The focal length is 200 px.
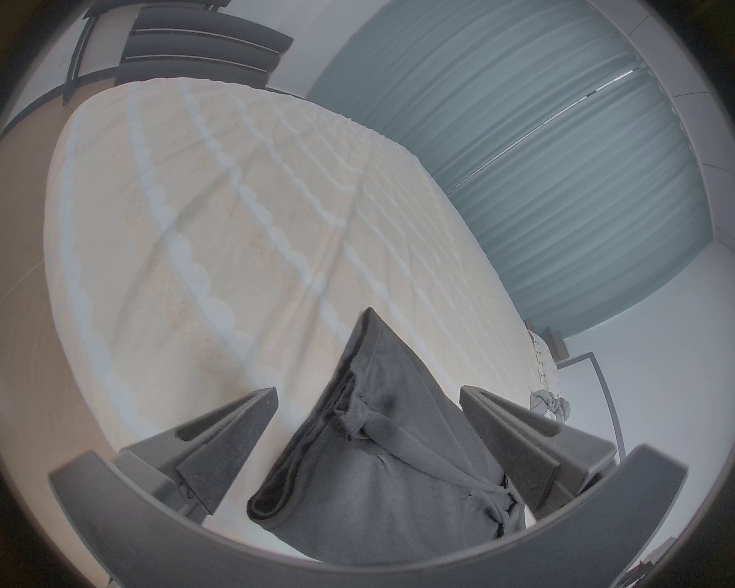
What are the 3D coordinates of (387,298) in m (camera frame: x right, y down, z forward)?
(0.024, 0.005, 0.226)

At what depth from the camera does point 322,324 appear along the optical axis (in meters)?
0.15

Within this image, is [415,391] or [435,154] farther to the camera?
[435,154]

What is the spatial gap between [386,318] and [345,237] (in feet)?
0.33

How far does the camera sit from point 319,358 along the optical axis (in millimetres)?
137

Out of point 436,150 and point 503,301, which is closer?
point 503,301

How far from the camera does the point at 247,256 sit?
0.13 m

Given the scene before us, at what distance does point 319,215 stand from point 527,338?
1.48 metres

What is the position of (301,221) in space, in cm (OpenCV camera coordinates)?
(-6.4, -7.0, 18.1)

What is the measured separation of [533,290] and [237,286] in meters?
1.94

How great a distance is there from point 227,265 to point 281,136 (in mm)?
225

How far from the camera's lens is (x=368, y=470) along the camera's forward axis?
0.10m

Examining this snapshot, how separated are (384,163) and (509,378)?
69.6 cm

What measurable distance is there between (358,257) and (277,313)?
0.380 feet

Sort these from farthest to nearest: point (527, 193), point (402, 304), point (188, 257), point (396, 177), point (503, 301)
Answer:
point (527, 193) → point (503, 301) → point (396, 177) → point (402, 304) → point (188, 257)

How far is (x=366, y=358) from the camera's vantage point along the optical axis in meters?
0.14

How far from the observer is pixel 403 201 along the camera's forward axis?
0.43 metres

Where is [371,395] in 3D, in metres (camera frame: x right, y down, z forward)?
(0.003, 0.071, 0.129)

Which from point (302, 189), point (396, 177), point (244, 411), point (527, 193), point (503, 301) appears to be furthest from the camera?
point (527, 193)

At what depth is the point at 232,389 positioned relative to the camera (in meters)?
0.09

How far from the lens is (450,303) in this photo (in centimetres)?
35.3

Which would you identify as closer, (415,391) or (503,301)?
(415,391)

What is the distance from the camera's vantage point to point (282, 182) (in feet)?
0.61
